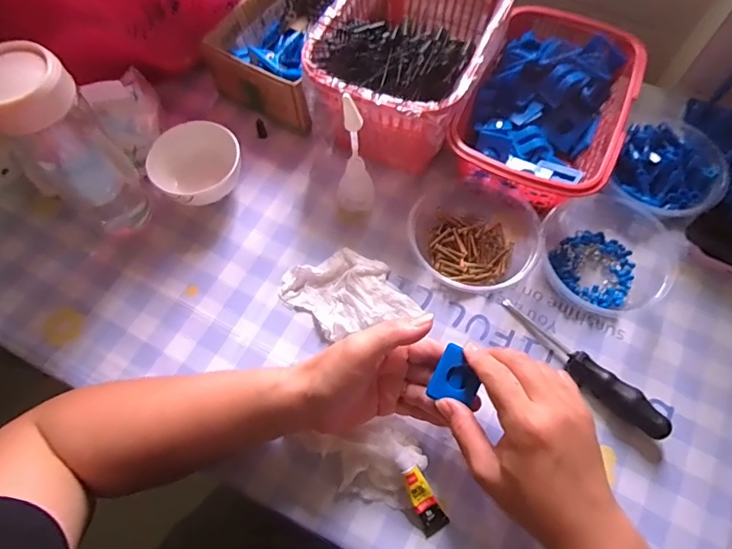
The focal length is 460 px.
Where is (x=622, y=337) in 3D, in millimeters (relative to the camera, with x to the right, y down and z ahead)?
(229, 56, 413)

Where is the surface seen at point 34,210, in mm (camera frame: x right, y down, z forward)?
(-350, -67, 483)

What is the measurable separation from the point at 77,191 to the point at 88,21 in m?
0.156

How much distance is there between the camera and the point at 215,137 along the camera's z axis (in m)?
0.468

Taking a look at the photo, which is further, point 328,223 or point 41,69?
point 328,223

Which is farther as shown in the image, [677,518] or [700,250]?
[700,250]

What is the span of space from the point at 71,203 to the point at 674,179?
59.4cm

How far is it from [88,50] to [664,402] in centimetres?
61.7

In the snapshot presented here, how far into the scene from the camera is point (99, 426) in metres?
0.315

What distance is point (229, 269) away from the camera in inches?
17.72

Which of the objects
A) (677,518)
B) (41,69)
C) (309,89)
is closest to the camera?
(41,69)

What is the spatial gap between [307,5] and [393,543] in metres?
0.547

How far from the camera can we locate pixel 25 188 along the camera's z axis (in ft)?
1.637

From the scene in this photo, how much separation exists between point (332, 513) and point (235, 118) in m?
0.433

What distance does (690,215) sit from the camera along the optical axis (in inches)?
17.08

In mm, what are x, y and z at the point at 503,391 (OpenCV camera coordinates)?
(89, 75, 298)

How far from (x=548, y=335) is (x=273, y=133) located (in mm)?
359

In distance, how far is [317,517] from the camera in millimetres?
355

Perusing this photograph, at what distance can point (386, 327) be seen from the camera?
1.029 ft

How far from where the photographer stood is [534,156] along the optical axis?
464mm

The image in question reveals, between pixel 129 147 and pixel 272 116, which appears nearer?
pixel 129 147

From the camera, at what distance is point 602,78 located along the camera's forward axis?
1.566ft

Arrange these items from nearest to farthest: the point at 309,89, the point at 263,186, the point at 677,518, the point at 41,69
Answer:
the point at 41,69
the point at 677,518
the point at 309,89
the point at 263,186
